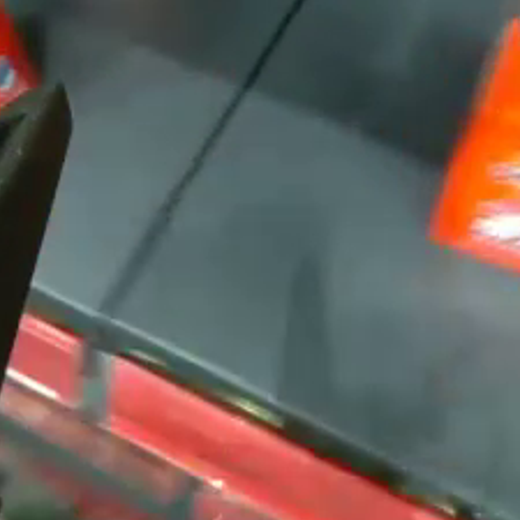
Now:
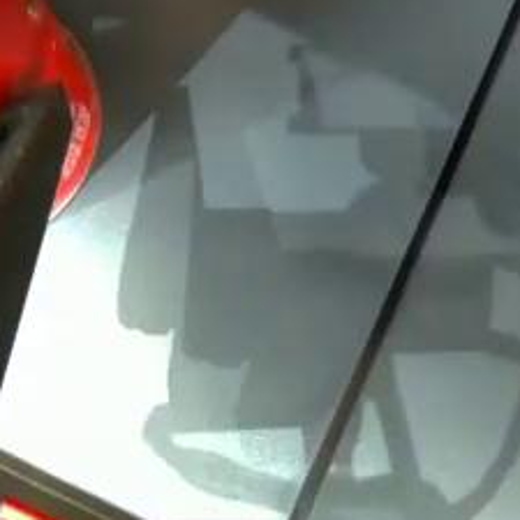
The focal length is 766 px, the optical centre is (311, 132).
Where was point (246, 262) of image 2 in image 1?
[106, 165]
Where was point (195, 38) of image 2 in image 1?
[91, 51]
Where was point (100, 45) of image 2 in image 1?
[34, 55]
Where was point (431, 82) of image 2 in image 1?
[232, 72]
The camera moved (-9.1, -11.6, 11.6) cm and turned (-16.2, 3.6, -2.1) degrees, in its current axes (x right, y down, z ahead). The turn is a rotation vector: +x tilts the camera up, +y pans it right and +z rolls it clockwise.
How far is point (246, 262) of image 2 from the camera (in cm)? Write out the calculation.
In image 1: (106, 165)
Lens distortion: small
Without the rotation = (106, 165) rotated by (16.2, -3.6, 2.1) degrees = (49, -66)
Disparity in y = -66 - 262 = -328 px
Pixels from centre = -66 - 132 = -198 px
Depth = (focal length * move down - pixels from centre * move ahead) / disparity = (766 * (-11.6) - (-198) * 11.6) / (-328) = (-8885.6 - (-2296.8)) / (-328) = -6588.8 / (-328) = 20.1 cm
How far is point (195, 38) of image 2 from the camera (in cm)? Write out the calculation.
In image 1: (91, 51)
Lens distortion: small
Without the rotation = (91, 51) rotated by (16.2, -3.6, 2.1) degrees = (26, -196)
Disparity in y = -196 - 38 = -234 px
Pixels from centre = -196 - 132 = -328 px
Depth = (focal length * move down - pixels from centre * move ahead) / disparity = (766 * (-11.6) - (-328) * 11.6) / (-234) = (-8885.6 - (-3804.8)) / (-234) = -5080.8 / (-234) = 21.7 cm
